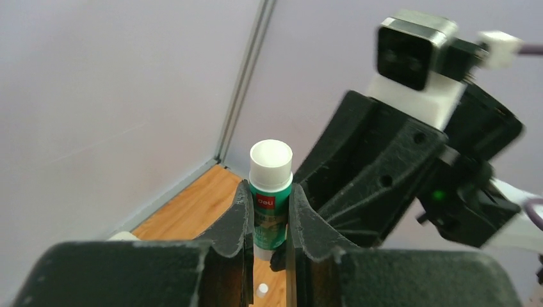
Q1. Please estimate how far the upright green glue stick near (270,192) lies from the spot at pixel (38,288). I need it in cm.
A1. 8.9 cm

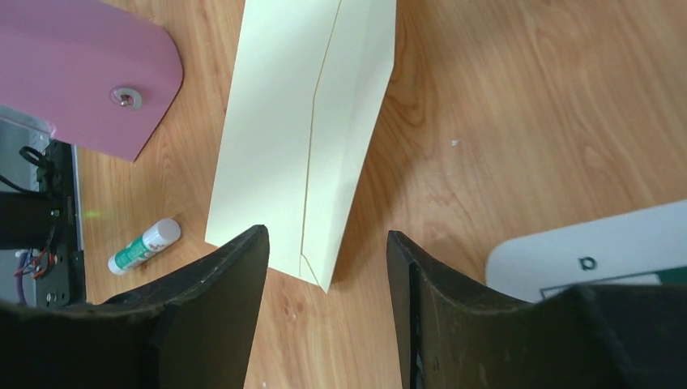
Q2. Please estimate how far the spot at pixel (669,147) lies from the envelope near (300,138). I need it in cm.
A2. 17.2 cm

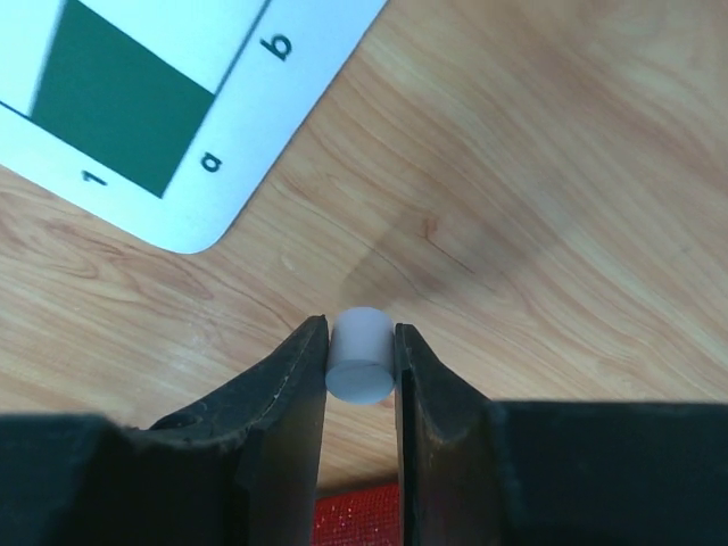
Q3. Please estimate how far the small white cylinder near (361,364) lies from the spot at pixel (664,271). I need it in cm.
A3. 9.9 cm

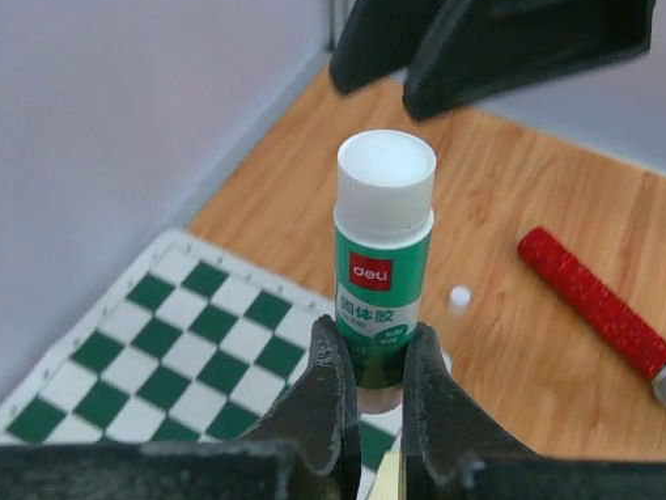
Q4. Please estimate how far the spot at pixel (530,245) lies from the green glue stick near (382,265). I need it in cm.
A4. 50.1 cm

